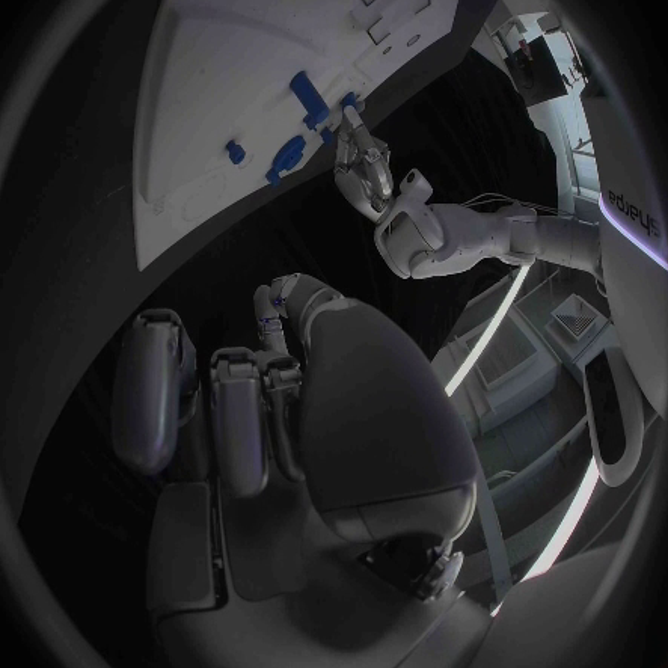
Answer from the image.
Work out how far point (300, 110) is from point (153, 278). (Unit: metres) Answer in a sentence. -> Between point (300, 110) and point (153, 278), the distance is 0.29m.
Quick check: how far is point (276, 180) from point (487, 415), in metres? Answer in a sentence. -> The distance of point (276, 180) from point (487, 415) is about 2.44m.
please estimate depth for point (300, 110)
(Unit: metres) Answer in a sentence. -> Relative to the camera, point (300, 110) sits at a depth of 0.18m.
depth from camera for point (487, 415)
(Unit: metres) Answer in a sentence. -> The distance between the lens and point (487, 415) is 1.76m.
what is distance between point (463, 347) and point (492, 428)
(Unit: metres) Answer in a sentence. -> Point (463, 347) and point (492, 428) are 0.88m apart.
